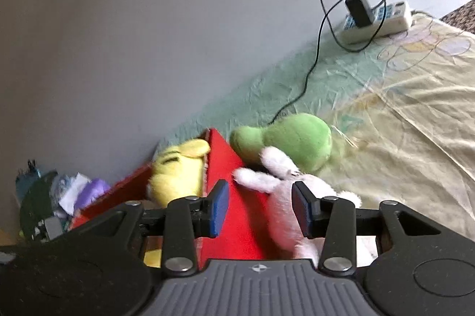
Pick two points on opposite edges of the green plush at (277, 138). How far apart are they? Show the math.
Actual size: about 12.6 cm
Endpoints: (232, 132), (331, 146)
Size in pixels = sqrt((331 - 232)^2 + (146 - 132)^2) = 100 px
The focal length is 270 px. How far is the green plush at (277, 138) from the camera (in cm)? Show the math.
Depth = focal length * actual size / size in pixels = 270 * 12.6 / 100 = 34.0 cm
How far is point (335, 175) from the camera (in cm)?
32.0
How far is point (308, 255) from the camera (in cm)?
18.8
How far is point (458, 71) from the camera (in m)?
0.313
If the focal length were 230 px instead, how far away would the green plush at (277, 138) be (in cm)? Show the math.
Depth = focal length * actual size / size in pixels = 230 * 12.6 / 100 = 29.0 cm
